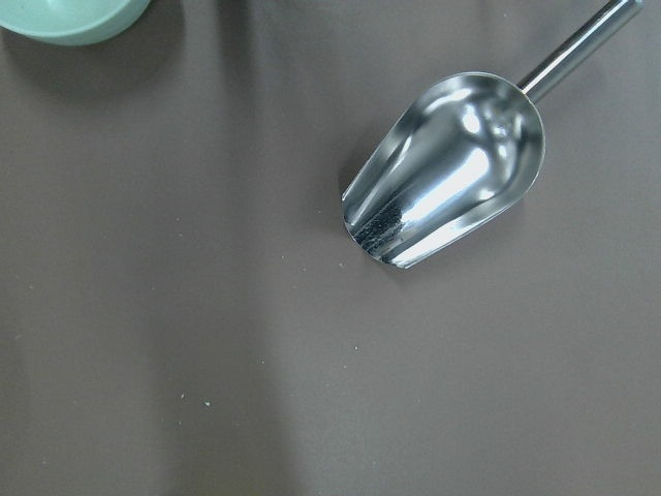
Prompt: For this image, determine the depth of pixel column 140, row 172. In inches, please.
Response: 13.9 in

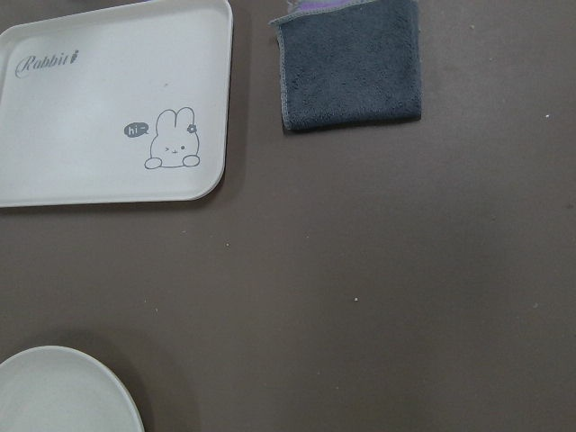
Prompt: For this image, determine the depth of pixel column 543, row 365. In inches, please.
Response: 11.7 in

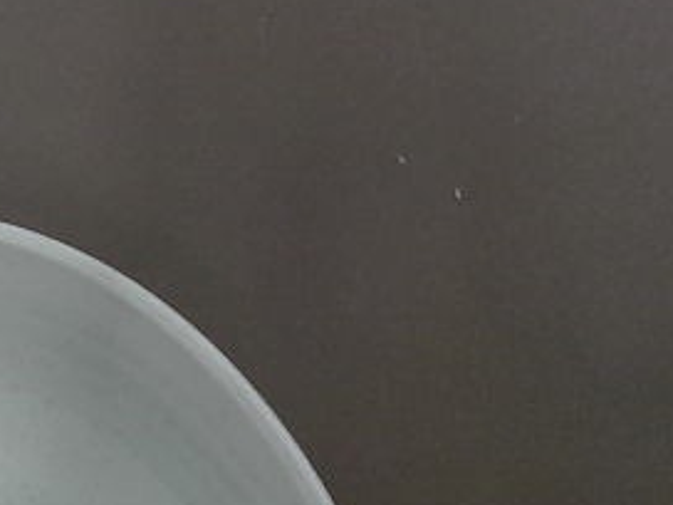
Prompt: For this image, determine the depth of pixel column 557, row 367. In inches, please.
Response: 8.7 in

